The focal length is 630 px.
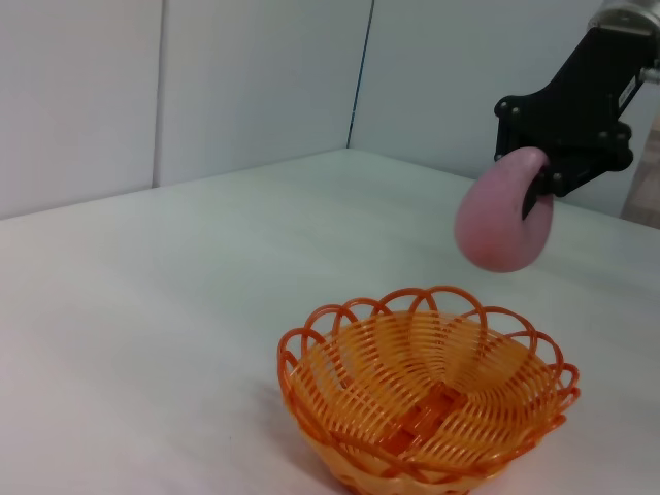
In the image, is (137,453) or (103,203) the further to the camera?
(103,203)

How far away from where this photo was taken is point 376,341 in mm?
317

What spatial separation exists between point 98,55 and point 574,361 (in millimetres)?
383

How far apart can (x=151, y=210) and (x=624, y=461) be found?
0.374 meters

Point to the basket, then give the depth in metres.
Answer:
(425, 403), 0.305 metres

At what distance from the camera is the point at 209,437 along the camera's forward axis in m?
0.271

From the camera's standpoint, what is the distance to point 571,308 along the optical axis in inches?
18.31

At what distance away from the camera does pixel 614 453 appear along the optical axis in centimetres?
30.7

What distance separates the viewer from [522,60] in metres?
0.732

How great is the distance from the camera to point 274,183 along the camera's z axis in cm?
64.3

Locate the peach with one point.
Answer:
(500, 219)

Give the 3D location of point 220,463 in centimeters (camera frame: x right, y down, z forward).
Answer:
(-4.2, 8.7, 25.7)

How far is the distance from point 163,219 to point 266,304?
15.0 centimetres

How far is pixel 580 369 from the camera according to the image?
1.248 feet

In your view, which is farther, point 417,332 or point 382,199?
point 382,199

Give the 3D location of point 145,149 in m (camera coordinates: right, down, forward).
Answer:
(-0.148, -0.085, 0.527)

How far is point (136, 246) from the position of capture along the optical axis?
440 mm

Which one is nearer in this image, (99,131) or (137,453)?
(137,453)

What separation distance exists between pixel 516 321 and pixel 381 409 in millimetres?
170
